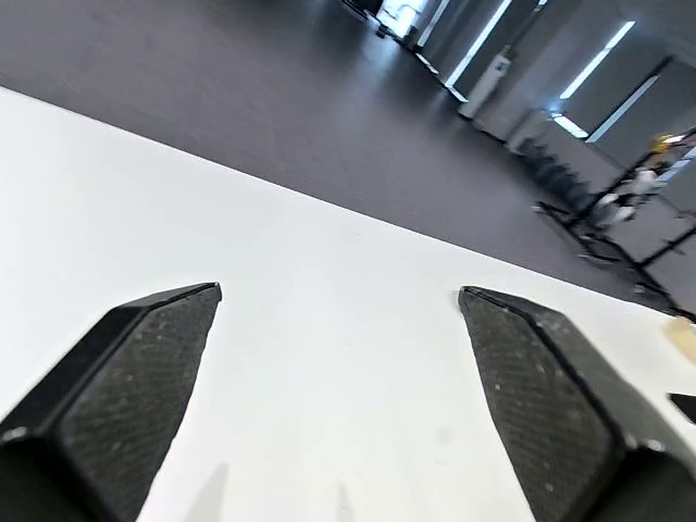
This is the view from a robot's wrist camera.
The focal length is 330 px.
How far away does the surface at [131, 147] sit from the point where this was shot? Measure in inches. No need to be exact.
about 14 inches
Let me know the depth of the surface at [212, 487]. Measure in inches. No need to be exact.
about 7 inches
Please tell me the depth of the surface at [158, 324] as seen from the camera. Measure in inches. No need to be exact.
about 3 inches
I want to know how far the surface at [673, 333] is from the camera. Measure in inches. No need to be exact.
about 32 inches
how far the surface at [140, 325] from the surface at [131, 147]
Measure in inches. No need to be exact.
about 15 inches
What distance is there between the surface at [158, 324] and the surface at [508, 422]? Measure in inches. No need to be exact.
about 3 inches
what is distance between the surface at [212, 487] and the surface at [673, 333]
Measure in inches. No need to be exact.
about 43 inches
